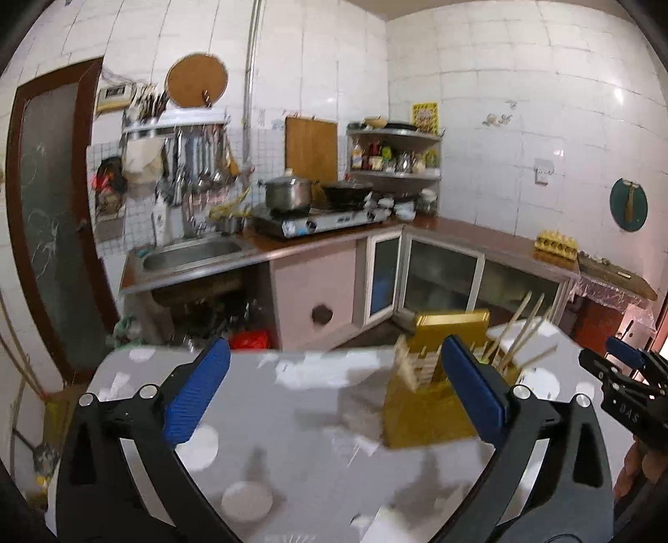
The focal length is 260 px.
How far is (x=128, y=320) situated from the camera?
1030 millimetres

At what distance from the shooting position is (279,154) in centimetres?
151.1

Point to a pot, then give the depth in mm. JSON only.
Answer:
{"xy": [292, 196], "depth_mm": 1228}

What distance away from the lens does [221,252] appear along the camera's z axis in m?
1.021

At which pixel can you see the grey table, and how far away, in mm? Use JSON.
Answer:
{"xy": [292, 459], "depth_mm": 257}

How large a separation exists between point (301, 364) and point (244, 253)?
2.270 ft

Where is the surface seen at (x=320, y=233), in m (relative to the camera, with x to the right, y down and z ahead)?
(-0.069, -0.160, 1.257)

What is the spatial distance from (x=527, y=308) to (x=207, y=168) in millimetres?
1881

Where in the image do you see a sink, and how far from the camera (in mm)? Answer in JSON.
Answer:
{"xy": [192, 255], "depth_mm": 997}

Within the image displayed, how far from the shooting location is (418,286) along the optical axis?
64.35 inches

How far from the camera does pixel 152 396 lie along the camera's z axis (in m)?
0.060

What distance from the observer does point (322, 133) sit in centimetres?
164.3

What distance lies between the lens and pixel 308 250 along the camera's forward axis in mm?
1206

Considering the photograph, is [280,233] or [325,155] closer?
[280,233]

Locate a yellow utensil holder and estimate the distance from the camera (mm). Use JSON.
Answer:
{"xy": [421, 409], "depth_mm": 240}

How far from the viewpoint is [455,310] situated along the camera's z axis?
56.94 inches

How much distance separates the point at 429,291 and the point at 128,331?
176.2 centimetres

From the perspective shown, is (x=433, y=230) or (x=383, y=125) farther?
(x=383, y=125)

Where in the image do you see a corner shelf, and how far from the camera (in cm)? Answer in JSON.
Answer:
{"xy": [392, 158], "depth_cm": 186.3}

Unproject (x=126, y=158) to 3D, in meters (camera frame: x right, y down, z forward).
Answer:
(-0.938, -0.485, 0.805)

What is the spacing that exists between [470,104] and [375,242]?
4.384 ft
